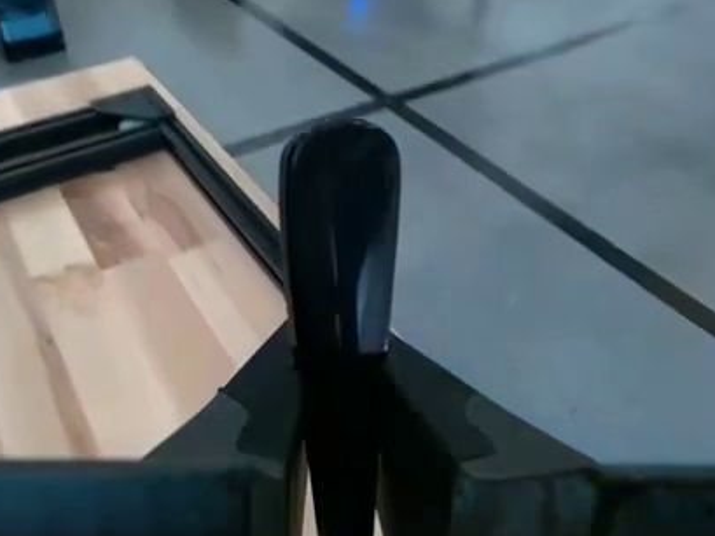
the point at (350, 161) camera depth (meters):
0.075
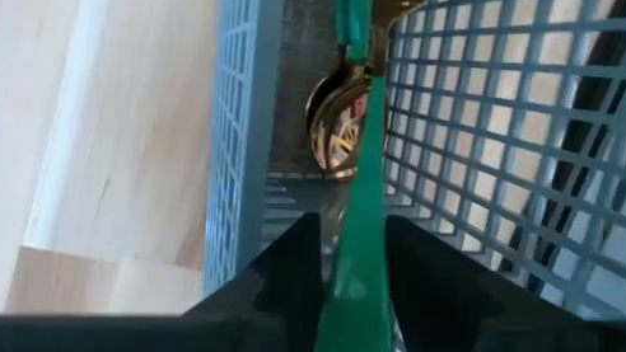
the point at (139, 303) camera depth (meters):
0.210
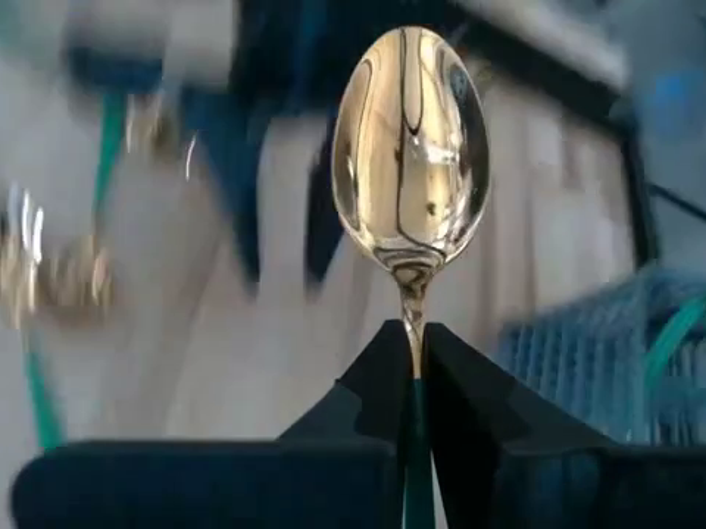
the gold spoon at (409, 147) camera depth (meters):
0.102
